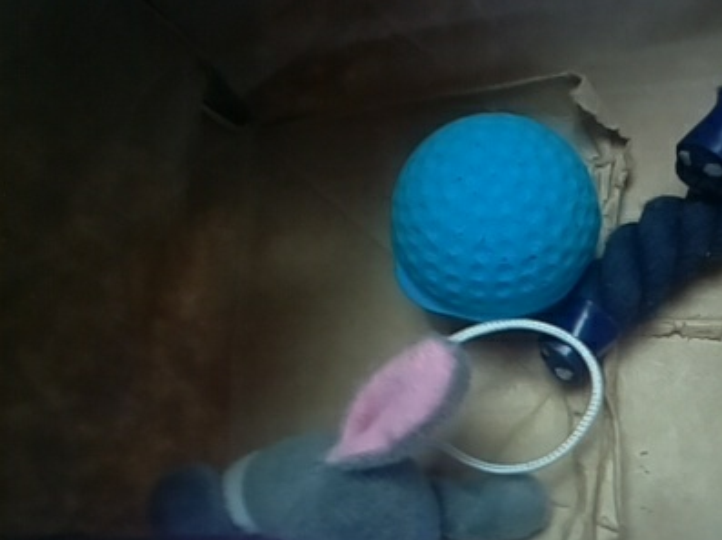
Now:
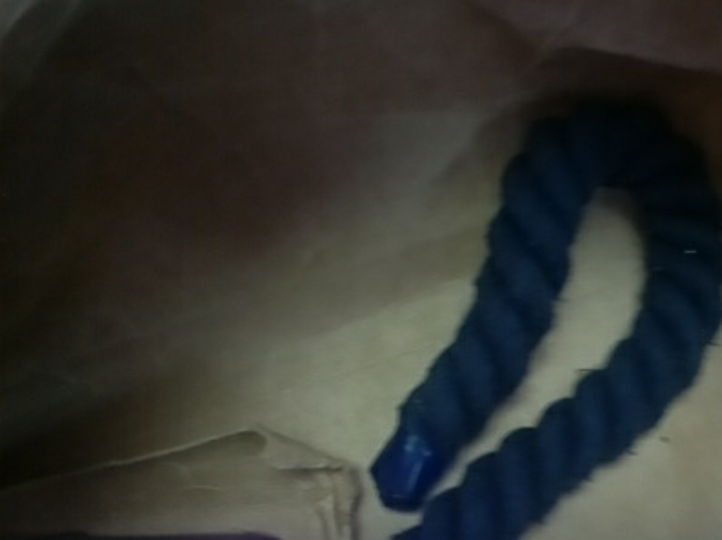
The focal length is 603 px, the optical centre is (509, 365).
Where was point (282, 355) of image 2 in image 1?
[594, 52]
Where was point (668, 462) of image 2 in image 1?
out of view
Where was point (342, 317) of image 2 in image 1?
[653, 30]
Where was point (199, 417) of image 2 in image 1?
[514, 85]
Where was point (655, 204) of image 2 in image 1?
out of view
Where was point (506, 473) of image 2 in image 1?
out of view
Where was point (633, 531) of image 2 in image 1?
out of view
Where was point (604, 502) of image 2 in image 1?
out of view
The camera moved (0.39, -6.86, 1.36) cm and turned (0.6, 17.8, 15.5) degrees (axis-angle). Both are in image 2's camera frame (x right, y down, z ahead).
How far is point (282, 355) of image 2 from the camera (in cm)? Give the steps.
Same point in image 1: (594, 52)
Lens distortion: small
Without the rotation = (594, 52) rotated by (-0.6, -17.8, -15.5) degrees = (319, 66)
Shift in y = 66 - 355 = -289 px
Pixels from centre = 66 - 365 = -299 px
Depth = (focal length * move down - pixels from centre * move ahead) / shift = (603 * (-6.86) - (-299) * 1.36) / (-289) = (-4136.58 - (-406.64)) / (-289) = -3729.94 / (-289) = 12.9 cm
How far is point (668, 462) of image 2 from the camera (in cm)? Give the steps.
Same point in image 1: out of view, so can't triangulate
Depth by eye ~ 13.3 cm
